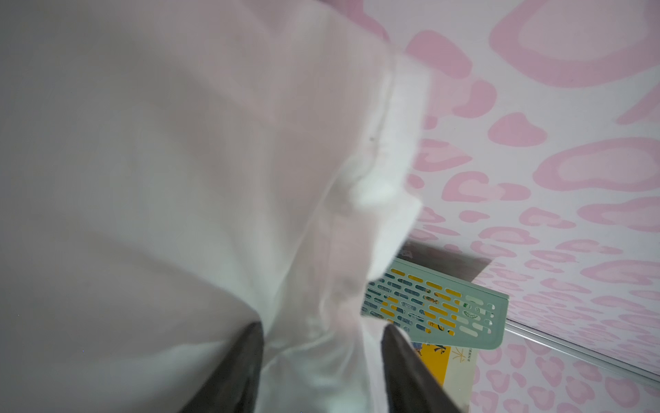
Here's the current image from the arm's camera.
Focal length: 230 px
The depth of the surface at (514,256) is 13.7 inches.
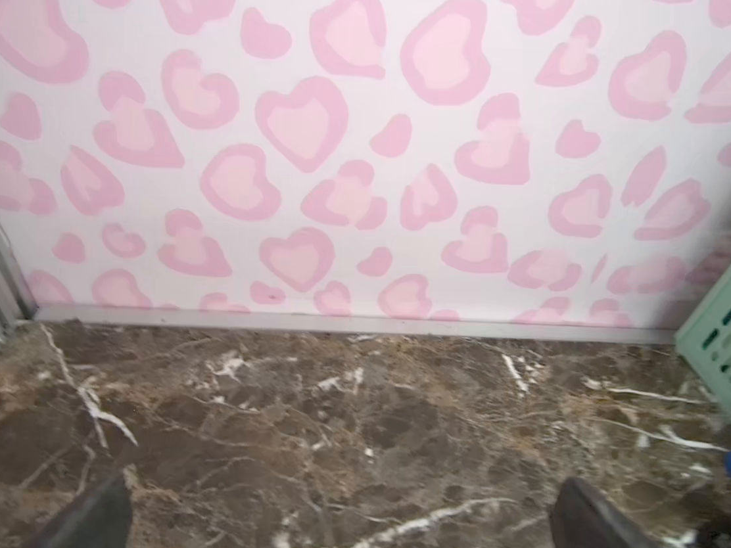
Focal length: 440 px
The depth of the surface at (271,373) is 15.9 inches.
